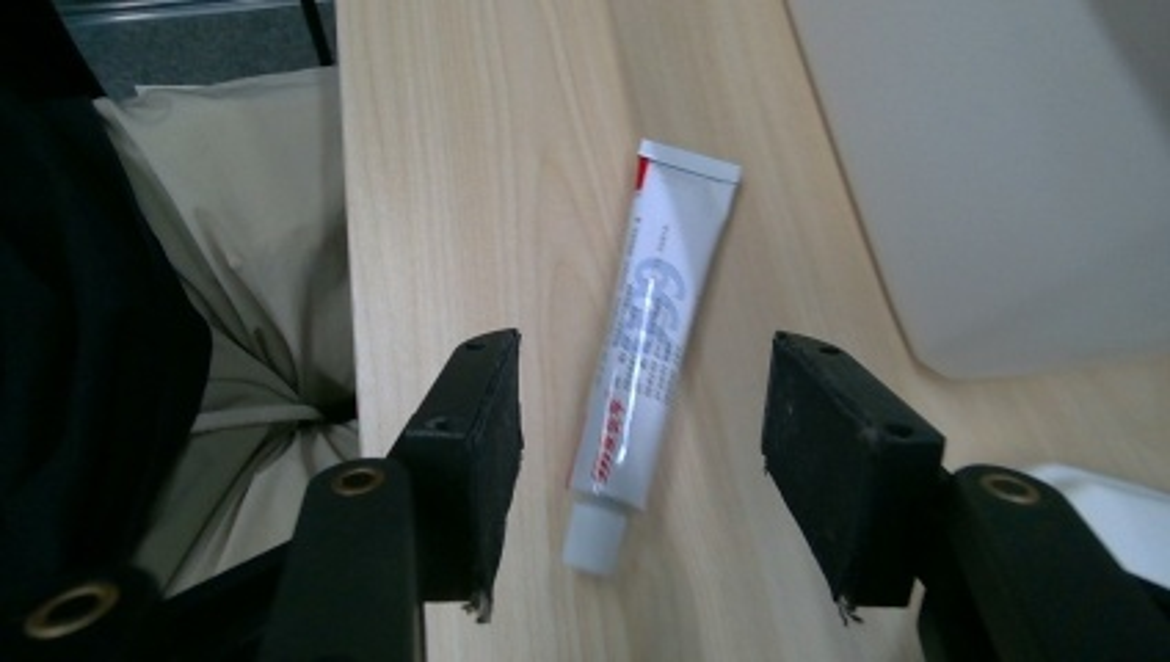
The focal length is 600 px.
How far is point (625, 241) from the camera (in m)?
0.199
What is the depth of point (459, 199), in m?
0.203
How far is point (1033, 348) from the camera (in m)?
0.136
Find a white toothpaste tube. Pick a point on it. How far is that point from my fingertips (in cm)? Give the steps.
Where the fingertips would meet: pixel (631, 365), depth ≈ 11.2 cm
White toothpaste tube: pixel (688, 183), depth ≈ 19.5 cm
Forward = object depth − fingertip depth = 19.5 − 11.2 = 8.3 cm
Right of the fingertips ≈ 2.5 cm
Down from the fingertips ≈ -5.4 cm
Straight-line distance = √(forward² + right² + down²) = √(8.3² + 2.5² + (-5.4)²) = 10.2 cm
